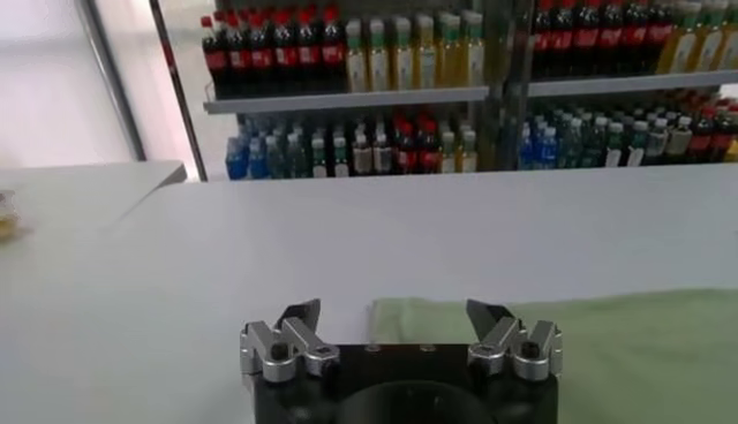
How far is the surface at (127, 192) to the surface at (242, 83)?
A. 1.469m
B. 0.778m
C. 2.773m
B. 0.778m
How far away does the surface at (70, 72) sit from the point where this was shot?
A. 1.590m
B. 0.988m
A. 1.590m
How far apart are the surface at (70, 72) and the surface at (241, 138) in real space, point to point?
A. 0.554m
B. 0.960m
B. 0.960m
